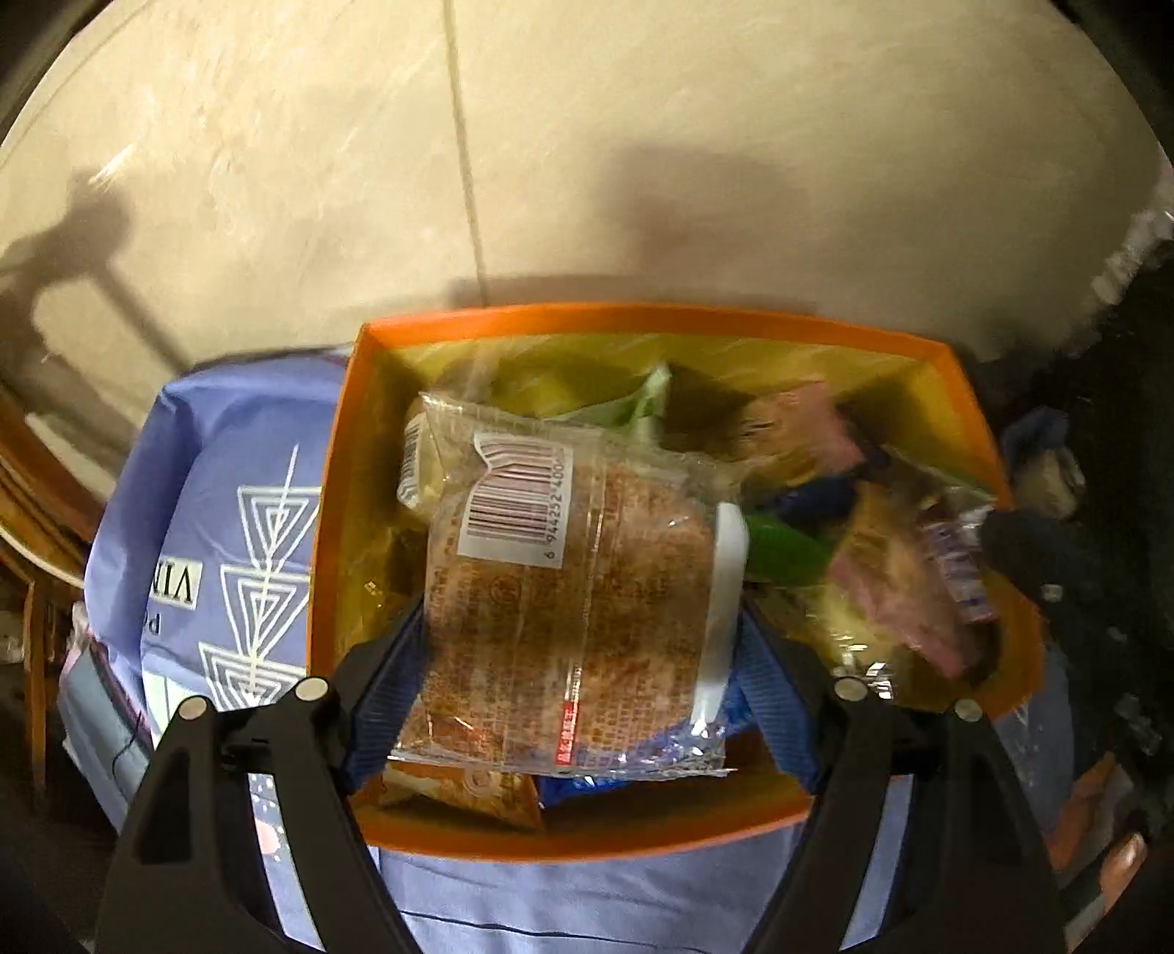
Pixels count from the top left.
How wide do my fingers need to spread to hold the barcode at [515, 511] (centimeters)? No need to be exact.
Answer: 2 cm.
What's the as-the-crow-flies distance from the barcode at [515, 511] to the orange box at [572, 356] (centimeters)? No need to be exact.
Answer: 14 cm.
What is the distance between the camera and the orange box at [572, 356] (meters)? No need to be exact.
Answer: 0.22 m.
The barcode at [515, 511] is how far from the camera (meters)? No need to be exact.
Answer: 0.10 m.
